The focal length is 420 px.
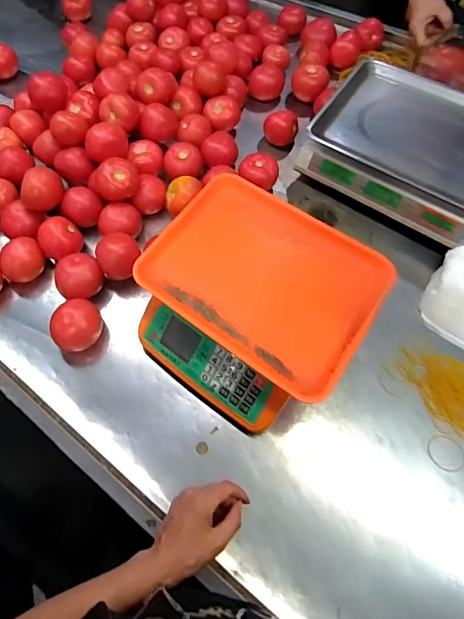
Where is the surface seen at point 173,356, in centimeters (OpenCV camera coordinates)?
(-8.9, 6.2, 62.9)

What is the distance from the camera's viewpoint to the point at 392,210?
2.376 ft

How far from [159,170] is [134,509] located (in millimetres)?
551

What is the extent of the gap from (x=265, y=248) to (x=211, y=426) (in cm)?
26.5

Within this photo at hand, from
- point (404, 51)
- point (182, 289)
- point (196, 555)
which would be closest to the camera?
point (196, 555)

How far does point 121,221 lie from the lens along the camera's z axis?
704 millimetres

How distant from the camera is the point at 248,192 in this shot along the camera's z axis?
63.3cm

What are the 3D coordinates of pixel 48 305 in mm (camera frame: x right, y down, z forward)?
(-310, -10, 691)

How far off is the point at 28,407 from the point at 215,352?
0.282m

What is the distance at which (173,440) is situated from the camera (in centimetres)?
62.9

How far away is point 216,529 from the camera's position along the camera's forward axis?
0.529m

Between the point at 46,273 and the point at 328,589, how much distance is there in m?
0.601

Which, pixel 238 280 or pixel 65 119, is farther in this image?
pixel 65 119

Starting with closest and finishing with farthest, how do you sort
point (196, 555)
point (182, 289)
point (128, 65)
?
point (196, 555), point (182, 289), point (128, 65)

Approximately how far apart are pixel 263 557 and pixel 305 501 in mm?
84

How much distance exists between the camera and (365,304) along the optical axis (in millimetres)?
581

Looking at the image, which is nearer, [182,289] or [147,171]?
[182,289]

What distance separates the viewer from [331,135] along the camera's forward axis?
0.726 m

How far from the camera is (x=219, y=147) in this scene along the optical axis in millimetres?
765

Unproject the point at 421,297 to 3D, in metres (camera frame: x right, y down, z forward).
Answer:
(0.298, -0.028, 0.715)

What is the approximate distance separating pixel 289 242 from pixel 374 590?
432 mm

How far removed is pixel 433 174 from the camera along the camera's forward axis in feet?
2.352

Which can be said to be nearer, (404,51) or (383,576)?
(383,576)
